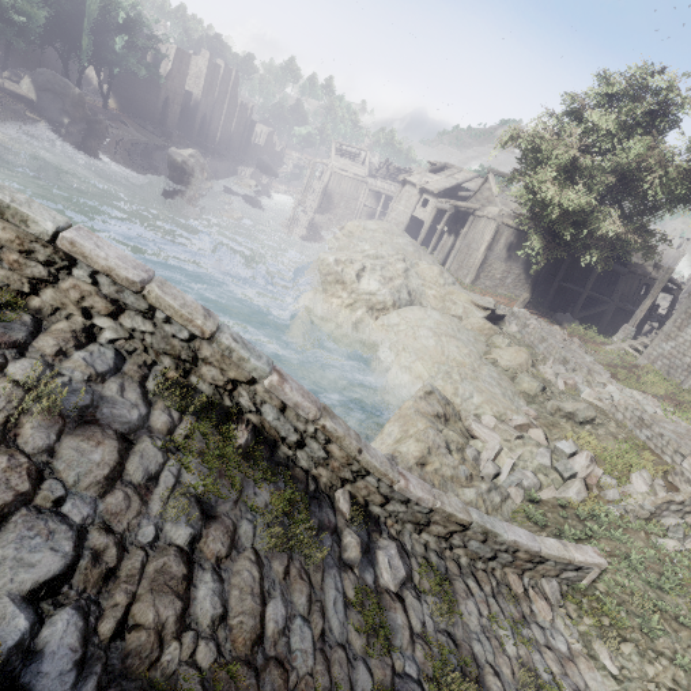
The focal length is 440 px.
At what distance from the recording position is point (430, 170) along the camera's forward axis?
45.7 meters

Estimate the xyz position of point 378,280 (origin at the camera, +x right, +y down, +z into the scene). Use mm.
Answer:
(1459, -2724, 18264)

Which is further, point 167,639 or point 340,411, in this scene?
point 340,411

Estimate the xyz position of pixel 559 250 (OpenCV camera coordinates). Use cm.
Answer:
(1119, -493, 2194)

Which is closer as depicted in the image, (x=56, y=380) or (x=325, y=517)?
(x=56, y=380)

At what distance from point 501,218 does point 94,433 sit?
3117cm

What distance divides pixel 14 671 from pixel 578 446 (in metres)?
11.2

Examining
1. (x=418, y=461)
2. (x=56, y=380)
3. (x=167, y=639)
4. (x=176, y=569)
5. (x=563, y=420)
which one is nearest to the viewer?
(x=167, y=639)

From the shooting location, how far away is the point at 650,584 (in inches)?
267

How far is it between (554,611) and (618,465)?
5028mm

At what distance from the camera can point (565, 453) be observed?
10.1 meters

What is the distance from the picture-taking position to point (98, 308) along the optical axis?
4.09 metres

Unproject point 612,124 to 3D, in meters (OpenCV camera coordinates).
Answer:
(13.14, -10.84, 20.53)

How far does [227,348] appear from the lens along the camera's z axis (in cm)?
437

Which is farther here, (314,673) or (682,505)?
(682,505)

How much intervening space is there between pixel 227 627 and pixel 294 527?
1317 mm

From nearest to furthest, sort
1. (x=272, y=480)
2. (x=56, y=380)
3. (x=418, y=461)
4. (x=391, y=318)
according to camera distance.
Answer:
(x=56, y=380), (x=272, y=480), (x=418, y=461), (x=391, y=318)

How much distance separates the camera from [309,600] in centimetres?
370

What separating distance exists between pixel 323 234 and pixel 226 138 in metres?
52.4

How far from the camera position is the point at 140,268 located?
4.10 meters

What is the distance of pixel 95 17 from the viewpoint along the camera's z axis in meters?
38.2

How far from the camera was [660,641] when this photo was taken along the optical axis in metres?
6.17

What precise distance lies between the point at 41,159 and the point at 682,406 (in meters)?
32.8
